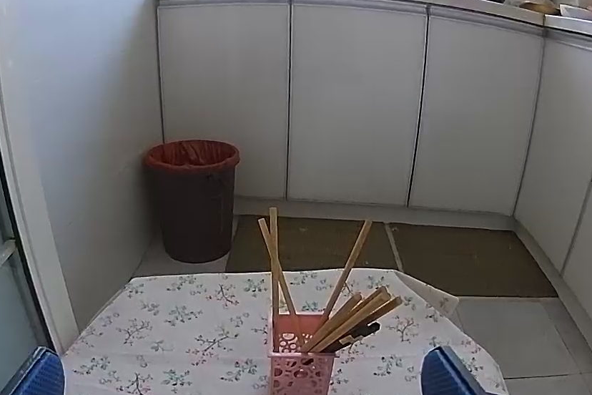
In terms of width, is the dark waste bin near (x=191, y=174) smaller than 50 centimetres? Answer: yep
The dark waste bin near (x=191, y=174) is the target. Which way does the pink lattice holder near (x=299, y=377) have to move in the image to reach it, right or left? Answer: left
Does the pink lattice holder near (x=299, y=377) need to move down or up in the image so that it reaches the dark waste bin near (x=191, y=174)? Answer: up
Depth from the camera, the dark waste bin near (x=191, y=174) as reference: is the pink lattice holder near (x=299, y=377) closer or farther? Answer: closer
